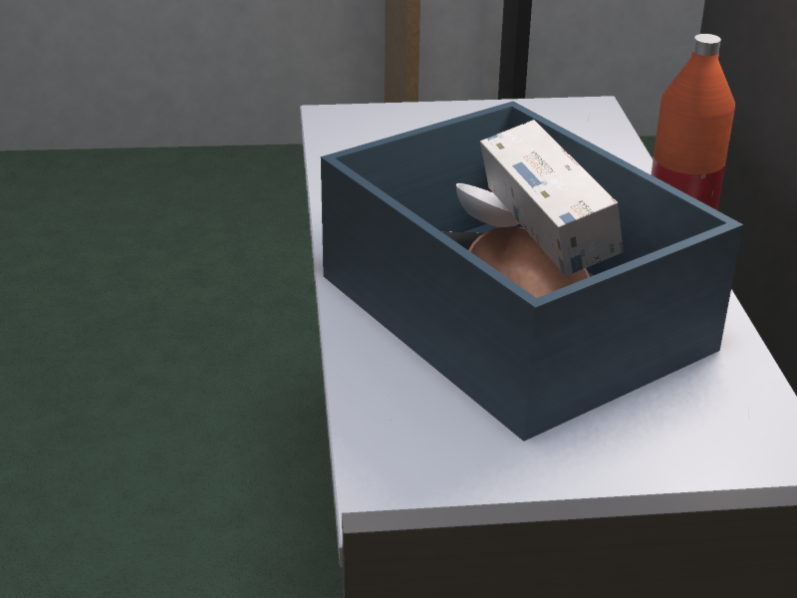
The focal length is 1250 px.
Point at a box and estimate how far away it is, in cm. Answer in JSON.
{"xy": [552, 197], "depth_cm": 139.6}
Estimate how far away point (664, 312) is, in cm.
137.4
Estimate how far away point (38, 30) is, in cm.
358.1
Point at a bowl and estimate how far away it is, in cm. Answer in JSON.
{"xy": [484, 208], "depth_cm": 150.3}
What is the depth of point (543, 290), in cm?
154.9
